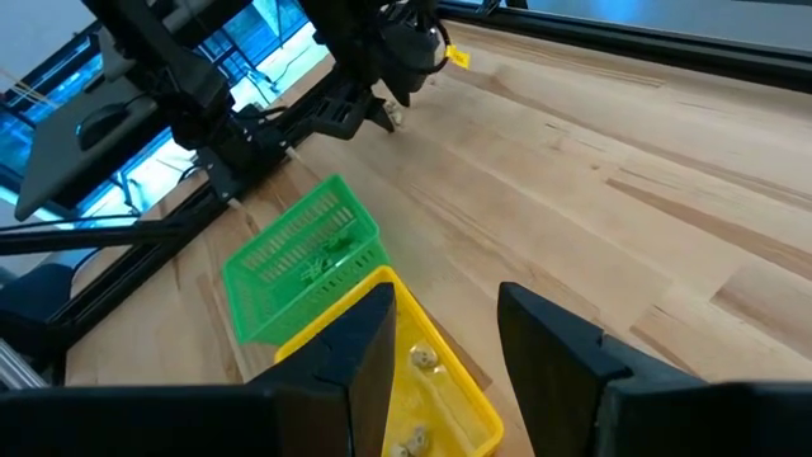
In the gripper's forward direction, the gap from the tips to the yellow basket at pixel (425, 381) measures 0.154 m.
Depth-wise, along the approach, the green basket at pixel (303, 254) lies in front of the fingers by 0.305 m.
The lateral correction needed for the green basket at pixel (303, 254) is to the left.
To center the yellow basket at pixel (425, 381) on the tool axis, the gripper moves 0.002 m left and 0.161 m down.
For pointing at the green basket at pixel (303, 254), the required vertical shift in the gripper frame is down.
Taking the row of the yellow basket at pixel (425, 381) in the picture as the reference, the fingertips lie above it.
